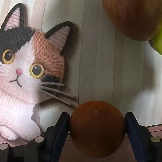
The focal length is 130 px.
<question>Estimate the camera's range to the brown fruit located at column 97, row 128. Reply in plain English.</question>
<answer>The depth of the brown fruit located at column 97, row 128 is 9.2 cm.</answer>
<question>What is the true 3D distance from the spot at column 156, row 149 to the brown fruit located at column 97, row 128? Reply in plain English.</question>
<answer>The distance separating the spot at column 156, row 149 and the brown fruit located at column 97, row 128 is roughly 4.7 cm.</answer>
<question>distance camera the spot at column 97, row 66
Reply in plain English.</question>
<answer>Relative to the camera, the spot at column 97, row 66 sits at a depth of 13.3 cm.</answer>
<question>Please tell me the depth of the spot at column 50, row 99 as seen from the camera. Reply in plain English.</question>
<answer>The estimated depth of the spot at column 50, row 99 from the camera is 13.2 cm.</answer>
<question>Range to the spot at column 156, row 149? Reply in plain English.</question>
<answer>The estimated depth of the spot at column 156, row 149 from the camera is 5.8 cm.</answer>
